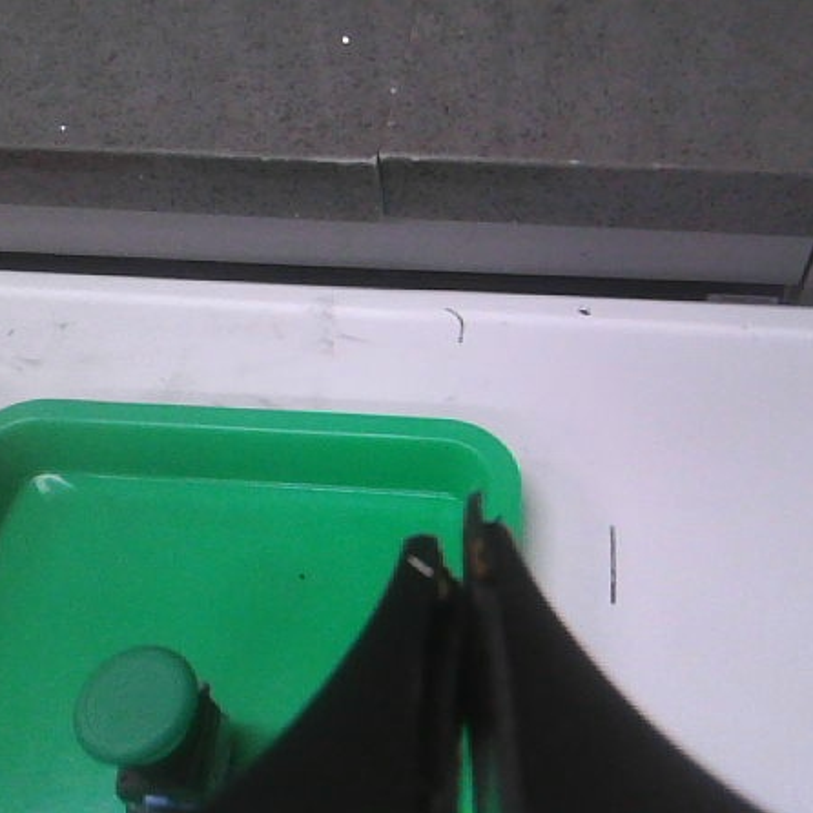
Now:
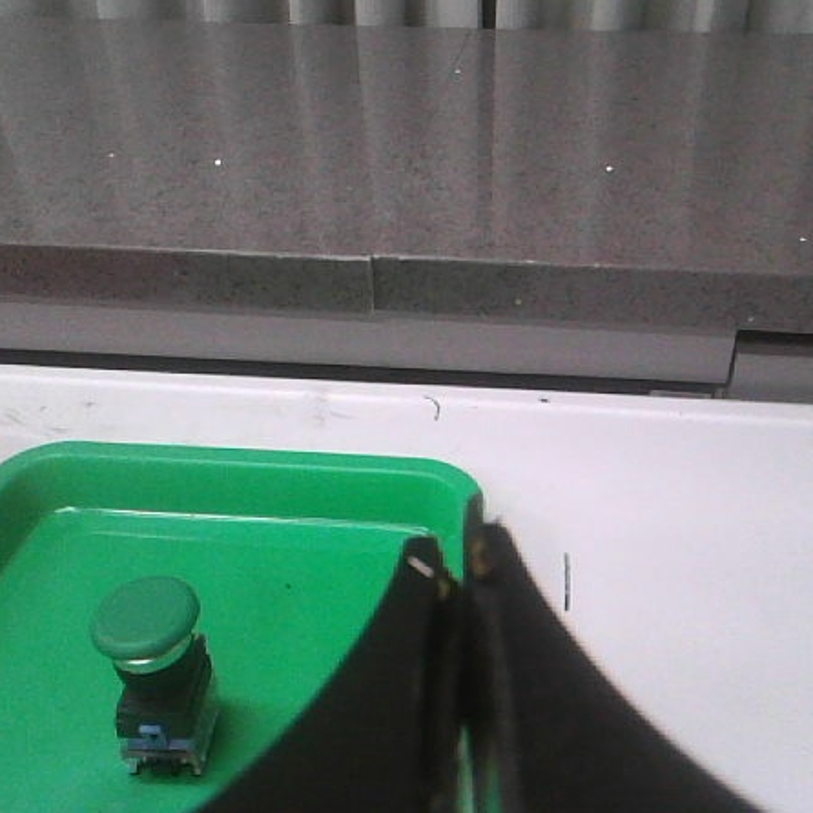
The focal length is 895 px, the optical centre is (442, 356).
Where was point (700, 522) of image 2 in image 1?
[767, 481]
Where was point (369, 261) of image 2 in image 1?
[374, 163]
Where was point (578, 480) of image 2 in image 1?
[626, 424]
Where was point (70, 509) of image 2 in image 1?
[51, 476]
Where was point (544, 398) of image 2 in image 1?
[583, 309]
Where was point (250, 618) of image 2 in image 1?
[262, 622]
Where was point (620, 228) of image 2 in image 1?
[683, 101]
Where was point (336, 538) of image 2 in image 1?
[353, 511]
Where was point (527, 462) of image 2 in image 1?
[566, 399]
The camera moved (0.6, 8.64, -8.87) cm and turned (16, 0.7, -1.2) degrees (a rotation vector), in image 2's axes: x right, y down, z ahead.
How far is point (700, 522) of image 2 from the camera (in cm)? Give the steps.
Same point in image 1: (767, 481)
Lens distortion: small
With the camera's turn undone = (767, 481) rotated by (-16, -0.7, 1.2) degrees = (776, 760)
Parallax in y = 760 - 522 = 238 px
Pixels from centre = 760 - 356 = 404 px
Depth = (focal length * move down - pixels from centre * move ahead) / parallax = (895 * 8.64 - 404 * (-8.87)) / 238 = (7732.8 - (-3583.48)) / 238 = 11316.28 / 238 = 47.5 cm
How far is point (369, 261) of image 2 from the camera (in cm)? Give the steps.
Same point in image 1: (374, 163)
Lens distortion: small
With the camera's turn undone = (374, 163) rotated by (-16, -0.7, 1.2) degrees = (366, 414)
Parallax in y = 414 - 261 = 153 px
Pixels from centre = 414 - 356 = 58 px
Depth = (focal length * move down - pixels from centre * move ahead) / parallax = (895 * 8.64 - 58 * (-8.87)) / 153 = (7732.8 - (-514.46)) / 153 = 8247.26 / 153 = 53.9 cm
